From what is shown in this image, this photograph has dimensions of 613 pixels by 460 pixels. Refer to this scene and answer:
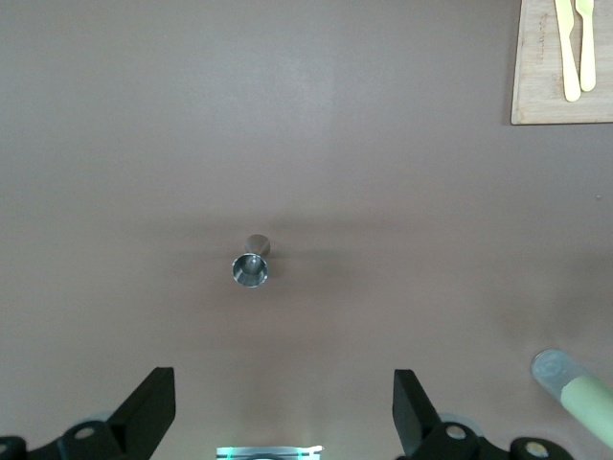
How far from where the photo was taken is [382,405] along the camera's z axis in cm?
69.9

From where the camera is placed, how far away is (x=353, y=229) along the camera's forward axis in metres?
0.607

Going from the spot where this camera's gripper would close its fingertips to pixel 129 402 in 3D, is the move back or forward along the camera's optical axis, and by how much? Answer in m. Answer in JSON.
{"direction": "back", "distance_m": 0.043}

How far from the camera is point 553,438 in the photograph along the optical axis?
743 millimetres

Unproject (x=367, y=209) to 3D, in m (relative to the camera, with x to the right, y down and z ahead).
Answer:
(0.093, -0.040, 0.600)

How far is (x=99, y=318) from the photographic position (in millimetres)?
620

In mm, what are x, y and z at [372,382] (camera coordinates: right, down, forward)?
(115, 275, 685)

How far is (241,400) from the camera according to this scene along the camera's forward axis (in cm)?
67.7

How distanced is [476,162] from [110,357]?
2.289 feet

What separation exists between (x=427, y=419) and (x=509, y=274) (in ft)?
2.016

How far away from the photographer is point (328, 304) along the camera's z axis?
63.9 centimetres

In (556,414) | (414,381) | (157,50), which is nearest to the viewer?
(414,381)

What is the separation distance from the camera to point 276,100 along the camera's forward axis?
21.61 inches

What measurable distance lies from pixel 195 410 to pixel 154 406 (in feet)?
2.045

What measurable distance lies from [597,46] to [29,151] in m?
0.845

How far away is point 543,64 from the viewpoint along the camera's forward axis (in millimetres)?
541

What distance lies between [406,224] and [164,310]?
430 millimetres

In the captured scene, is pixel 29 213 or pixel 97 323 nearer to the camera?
pixel 29 213

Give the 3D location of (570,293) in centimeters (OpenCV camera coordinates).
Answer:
(46.8, 10.7, 66.1)

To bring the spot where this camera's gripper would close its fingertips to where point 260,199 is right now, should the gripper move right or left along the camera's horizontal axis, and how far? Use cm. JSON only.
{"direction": "left", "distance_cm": 6.8}

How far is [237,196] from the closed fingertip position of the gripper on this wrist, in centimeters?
44.7

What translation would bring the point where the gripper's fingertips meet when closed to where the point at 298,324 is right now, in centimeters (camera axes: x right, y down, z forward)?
(-1.0, 9.5, 48.1)

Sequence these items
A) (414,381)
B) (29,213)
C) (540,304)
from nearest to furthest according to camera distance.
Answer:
(414,381), (29,213), (540,304)

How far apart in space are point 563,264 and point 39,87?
0.880 m

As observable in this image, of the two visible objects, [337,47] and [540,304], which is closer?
[337,47]

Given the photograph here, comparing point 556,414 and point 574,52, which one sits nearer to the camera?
point 574,52

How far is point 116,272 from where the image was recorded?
1.975ft
